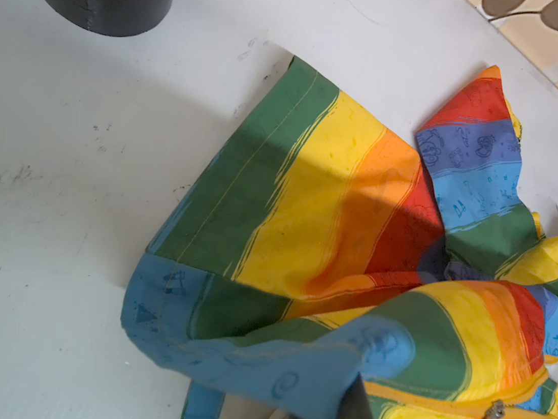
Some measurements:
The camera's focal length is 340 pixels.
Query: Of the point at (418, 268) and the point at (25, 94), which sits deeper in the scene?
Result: The point at (418, 268)
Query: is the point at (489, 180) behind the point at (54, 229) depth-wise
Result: Yes
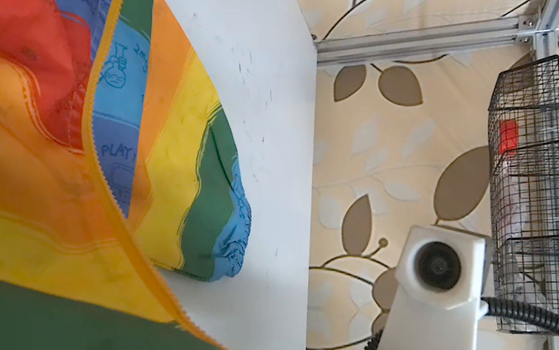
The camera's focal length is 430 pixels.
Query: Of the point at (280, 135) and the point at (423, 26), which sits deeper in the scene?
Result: The point at (423, 26)
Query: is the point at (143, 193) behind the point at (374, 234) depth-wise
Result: No
